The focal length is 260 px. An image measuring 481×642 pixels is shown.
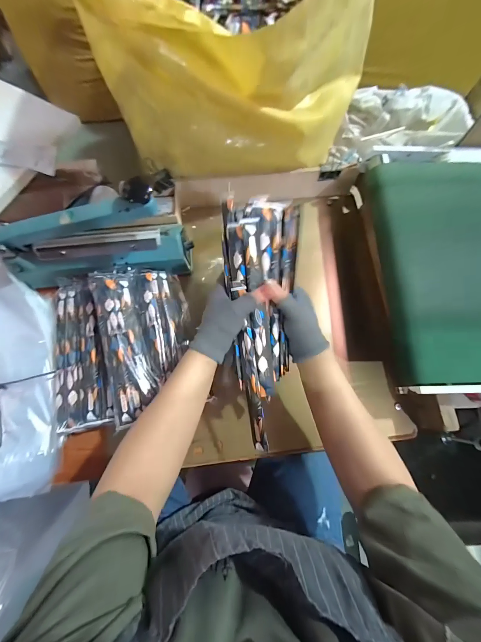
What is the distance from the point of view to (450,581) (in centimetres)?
20.8

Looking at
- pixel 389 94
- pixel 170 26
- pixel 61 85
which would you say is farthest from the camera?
pixel 61 85

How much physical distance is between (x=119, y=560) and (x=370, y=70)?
1.646 m

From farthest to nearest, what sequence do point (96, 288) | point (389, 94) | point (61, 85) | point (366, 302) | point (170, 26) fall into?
point (61, 85)
point (389, 94)
point (366, 302)
point (96, 288)
point (170, 26)

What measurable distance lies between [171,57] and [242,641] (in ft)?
1.826

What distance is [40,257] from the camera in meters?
0.450

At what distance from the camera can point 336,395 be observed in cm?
34.7

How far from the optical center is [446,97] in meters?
0.734

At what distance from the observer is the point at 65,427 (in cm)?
42.0

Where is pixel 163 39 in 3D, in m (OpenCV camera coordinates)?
(-0.082, -0.301, 0.283)

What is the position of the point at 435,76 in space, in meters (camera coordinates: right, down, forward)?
(0.678, -0.850, 0.920)

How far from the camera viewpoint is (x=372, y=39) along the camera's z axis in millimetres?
1008

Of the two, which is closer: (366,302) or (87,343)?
(87,343)

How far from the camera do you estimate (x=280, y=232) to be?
0.350 meters

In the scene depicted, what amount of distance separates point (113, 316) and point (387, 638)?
454 millimetres

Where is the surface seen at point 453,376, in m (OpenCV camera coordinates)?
(0.695, 0.181, 0.865)

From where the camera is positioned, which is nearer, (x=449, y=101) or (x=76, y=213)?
(x=76, y=213)

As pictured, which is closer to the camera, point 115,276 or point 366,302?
point 115,276

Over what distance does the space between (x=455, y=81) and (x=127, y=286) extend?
1.221m

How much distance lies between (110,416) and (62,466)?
0.414 ft

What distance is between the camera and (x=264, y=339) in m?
0.360

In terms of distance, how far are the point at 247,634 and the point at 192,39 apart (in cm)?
54.7

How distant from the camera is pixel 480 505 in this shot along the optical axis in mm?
815
